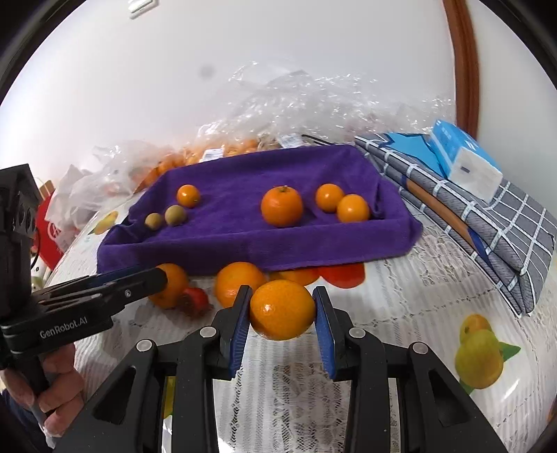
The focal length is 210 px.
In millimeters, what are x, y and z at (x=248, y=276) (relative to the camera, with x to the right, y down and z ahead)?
(-24, 27, 148)

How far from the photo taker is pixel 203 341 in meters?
0.07

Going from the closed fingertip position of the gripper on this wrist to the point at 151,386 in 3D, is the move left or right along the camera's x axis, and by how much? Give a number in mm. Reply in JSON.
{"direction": "left", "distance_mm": 44}

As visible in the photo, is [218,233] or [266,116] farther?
[266,116]

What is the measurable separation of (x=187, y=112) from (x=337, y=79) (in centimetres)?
34.9

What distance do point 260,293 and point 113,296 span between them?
3.82 inches

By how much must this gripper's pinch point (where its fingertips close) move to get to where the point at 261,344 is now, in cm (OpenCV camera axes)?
(-1.6, 3.8, 0.7)

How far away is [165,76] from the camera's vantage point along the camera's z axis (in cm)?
34.9

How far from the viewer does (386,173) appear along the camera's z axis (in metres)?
0.25

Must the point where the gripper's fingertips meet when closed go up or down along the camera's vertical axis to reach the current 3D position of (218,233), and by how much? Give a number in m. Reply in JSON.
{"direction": "up", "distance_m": 0.041}

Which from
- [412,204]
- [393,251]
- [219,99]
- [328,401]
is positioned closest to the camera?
[328,401]

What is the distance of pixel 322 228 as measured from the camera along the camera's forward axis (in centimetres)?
16.3

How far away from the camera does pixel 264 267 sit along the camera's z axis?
0.18 m

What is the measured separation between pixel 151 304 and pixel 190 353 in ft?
0.47

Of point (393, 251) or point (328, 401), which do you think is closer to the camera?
point (328, 401)

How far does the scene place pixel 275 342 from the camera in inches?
5.35

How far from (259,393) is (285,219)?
0.15 m

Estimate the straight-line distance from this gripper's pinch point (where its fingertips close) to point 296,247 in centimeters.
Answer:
5.0

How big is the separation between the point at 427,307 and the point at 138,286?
21.3 centimetres

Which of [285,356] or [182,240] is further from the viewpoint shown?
[182,240]

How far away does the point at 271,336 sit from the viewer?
0.319ft

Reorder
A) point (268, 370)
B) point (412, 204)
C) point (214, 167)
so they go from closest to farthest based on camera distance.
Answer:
1. point (268, 370)
2. point (412, 204)
3. point (214, 167)

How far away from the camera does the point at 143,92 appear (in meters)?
0.36

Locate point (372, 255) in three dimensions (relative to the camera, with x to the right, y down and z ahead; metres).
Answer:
(0.076, 0.015, 0.170)

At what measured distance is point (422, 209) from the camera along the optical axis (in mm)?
211

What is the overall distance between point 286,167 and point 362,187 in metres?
0.13

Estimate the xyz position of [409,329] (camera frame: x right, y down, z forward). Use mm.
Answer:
(90, 66, 124)
